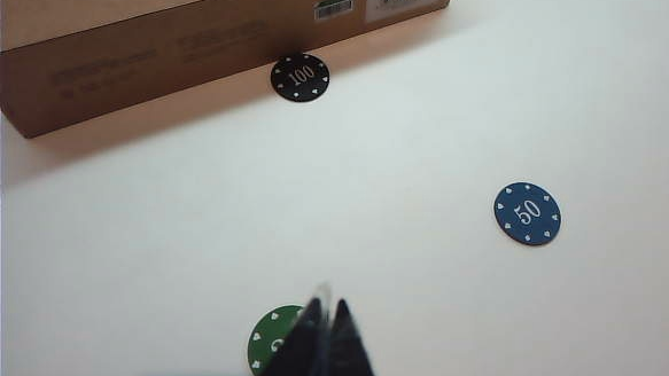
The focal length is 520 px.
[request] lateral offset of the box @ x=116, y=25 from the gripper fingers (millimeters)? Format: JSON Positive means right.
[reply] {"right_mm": -129}
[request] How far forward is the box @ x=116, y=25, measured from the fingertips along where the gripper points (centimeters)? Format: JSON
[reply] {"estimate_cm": 19.6}
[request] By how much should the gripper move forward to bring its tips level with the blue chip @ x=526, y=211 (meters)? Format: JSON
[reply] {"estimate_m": 0.175}
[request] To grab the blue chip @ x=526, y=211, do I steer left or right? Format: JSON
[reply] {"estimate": "right"}
